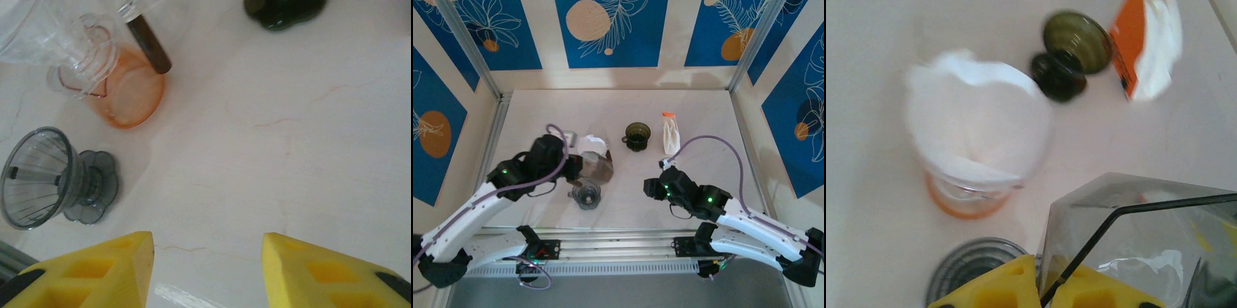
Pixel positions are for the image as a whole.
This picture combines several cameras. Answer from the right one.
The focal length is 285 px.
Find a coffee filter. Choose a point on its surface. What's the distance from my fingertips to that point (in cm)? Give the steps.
Where the fingertips would meet: pixel (1048, 274), depth ≈ 9.4 cm
Coffee filter: pixel (982, 132), depth ≈ 19.8 cm
Ahead = object depth - fingertip depth = 19.8 - 9.4 = 10.4 cm
Right of the fingertips ≈ -4.4 cm
Down from the fingertips ≈ -6.0 cm
Total distance = sqrt(ahead^2 + right^2 + down^2) = sqrt(10.4^2 + (-4.4)^2 + (-6.0)^2) = 12.8 cm
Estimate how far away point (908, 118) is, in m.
0.19
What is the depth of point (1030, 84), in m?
0.22
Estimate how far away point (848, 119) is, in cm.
33.4
